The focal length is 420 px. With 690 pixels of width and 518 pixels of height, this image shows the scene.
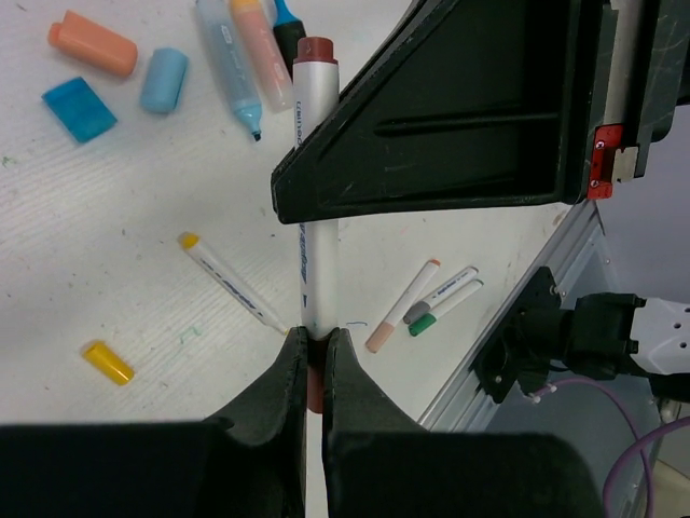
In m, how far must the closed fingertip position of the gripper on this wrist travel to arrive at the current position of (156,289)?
0.18

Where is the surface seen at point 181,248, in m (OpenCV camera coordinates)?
(-0.120, -0.009, 0.294)

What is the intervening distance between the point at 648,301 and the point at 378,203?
0.44 metres

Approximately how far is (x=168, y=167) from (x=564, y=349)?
1.465 ft

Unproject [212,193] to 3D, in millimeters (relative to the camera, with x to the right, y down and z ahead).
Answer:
(-102, -50, 309)

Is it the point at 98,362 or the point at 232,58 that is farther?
the point at 232,58

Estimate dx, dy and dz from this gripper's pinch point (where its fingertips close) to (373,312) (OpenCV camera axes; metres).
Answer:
(0.029, 0.024, 0.257)

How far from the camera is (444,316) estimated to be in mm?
469

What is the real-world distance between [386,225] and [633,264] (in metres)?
0.54

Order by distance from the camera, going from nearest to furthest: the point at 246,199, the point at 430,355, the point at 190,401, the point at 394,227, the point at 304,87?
the point at 304,87
the point at 190,401
the point at 246,199
the point at 394,227
the point at 430,355

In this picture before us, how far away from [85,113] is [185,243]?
98 millimetres

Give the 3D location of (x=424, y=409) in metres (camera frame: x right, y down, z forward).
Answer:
(0.077, 0.157, 0.449)

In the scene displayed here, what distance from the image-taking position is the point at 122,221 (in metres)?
0.27

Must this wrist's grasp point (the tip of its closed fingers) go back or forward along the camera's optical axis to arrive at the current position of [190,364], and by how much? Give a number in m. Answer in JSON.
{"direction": "forward", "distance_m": 0.149}

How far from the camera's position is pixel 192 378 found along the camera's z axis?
0.30 meters

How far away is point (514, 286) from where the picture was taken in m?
0.56

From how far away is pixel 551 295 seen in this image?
58.9 cm

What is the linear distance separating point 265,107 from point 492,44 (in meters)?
0.26

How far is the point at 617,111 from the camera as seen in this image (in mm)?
113

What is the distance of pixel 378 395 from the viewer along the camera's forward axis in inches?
3.49

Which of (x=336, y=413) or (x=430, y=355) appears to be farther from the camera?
(x=430, y=355)

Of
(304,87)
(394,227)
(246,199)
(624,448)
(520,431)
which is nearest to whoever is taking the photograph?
(304,87)

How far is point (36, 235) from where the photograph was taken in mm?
243

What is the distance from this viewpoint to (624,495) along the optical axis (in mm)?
770

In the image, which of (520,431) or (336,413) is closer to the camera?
(336,413)

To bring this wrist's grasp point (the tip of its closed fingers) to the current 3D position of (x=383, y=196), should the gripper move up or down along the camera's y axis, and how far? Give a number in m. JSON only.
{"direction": "up", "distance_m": 0.044}

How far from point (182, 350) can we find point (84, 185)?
12.5 cm
